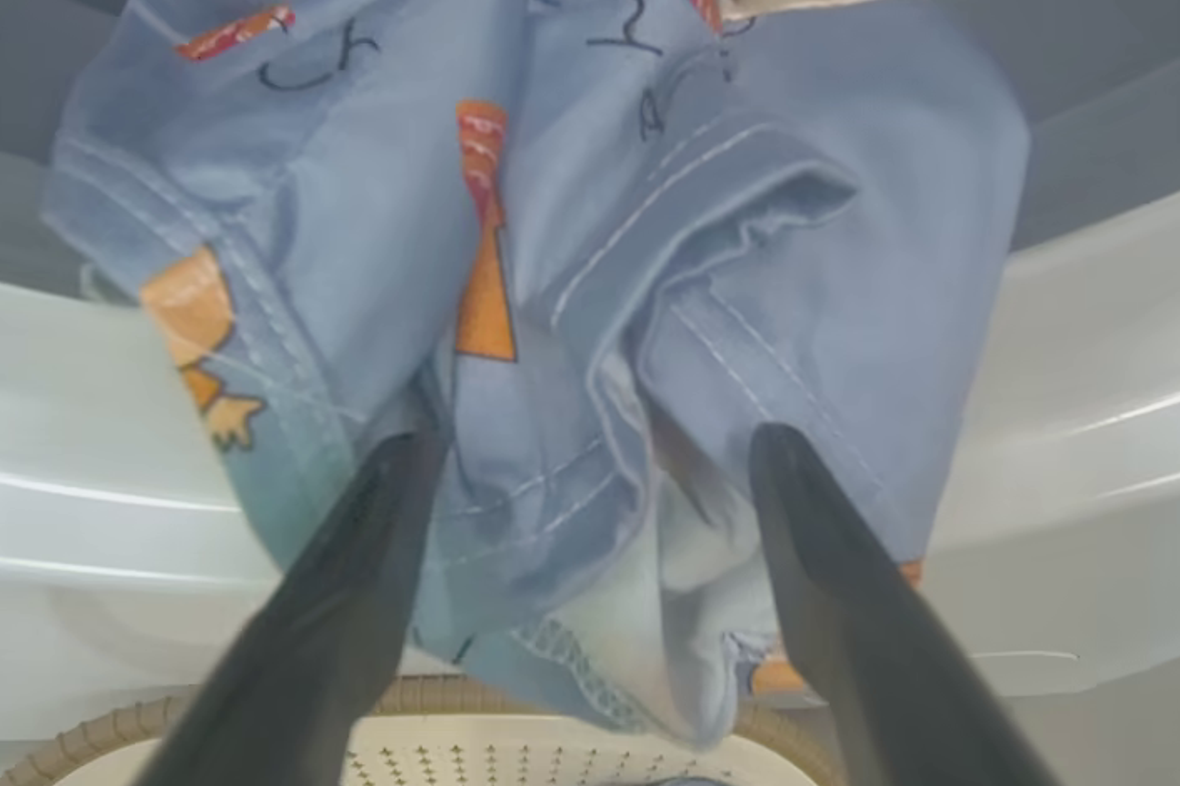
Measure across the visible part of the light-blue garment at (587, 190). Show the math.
Actual span ~ 14.0 cm
Edges: (106, 50), (989, 307)
Apparent span = sqrt((989 - 106)**2 + (307 - 50)**2) = 920 px
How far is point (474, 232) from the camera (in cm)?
10.2
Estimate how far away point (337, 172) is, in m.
0.10
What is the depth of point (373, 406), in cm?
9.5
